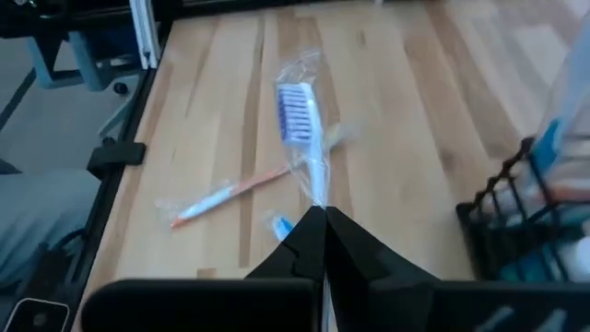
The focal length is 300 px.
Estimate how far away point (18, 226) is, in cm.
54.1
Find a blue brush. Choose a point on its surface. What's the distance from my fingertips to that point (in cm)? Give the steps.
Where the fingertips would meet: pixel (323, 218), depth ≈ 10.9 cm
Blue brush: pixel (300, 121), depth ≈ 13.5 cm
Forward = object depth - fingertip depth = 13.5 - 10.9 = 2.6 cm
Right of the fingertips ≈ -0.8 cm
Down from the fingertips ≈ -3.9 cm
Distance = √(forward² + right² + down²) = √(2.6² + (-0.8)² + (-3.9)²) = 4.8 cm
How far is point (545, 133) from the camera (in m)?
0.147
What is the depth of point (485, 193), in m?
0.214
